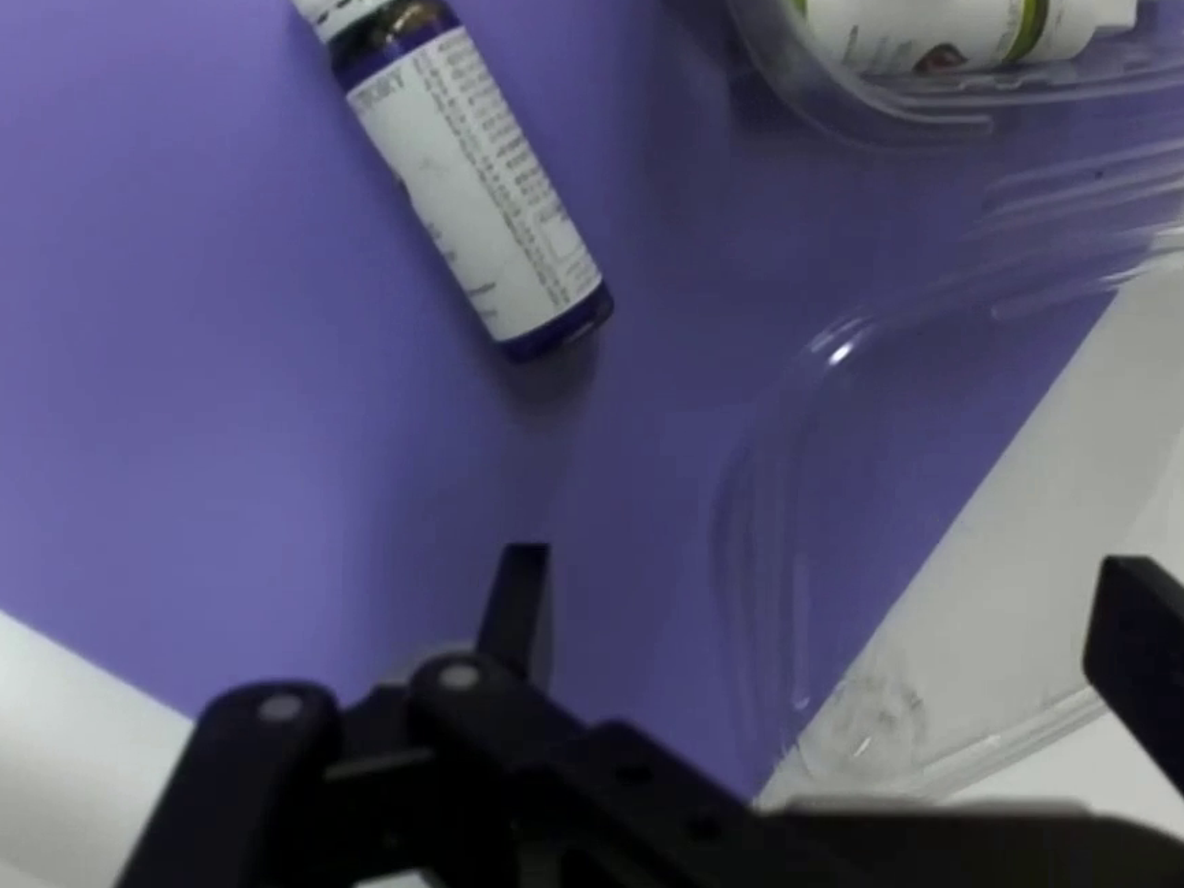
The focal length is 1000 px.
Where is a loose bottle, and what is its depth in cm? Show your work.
Pixel: (474, 179)
Edge pixels: (392, 175), (511, 109)
Size in the image = sqrt((511 - 392)^2 + (175 - 109)^2) = 136 px
True size: about 2.3 cm
Distance from the camera = focal length * true size / size in the image = 1000 * 2.3 / 136 = 16.9 cm
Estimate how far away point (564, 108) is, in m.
0.20
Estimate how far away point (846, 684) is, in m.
0.25
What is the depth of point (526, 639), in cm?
12.7
